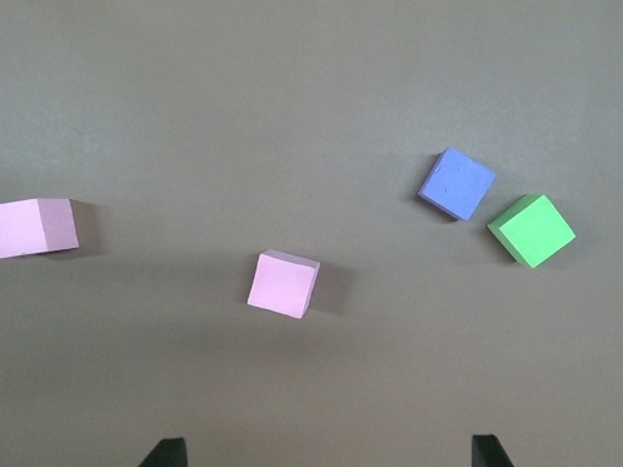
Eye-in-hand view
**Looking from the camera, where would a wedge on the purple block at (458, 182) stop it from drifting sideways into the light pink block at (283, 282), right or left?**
left

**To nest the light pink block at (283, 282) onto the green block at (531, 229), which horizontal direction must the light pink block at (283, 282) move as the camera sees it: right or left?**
right

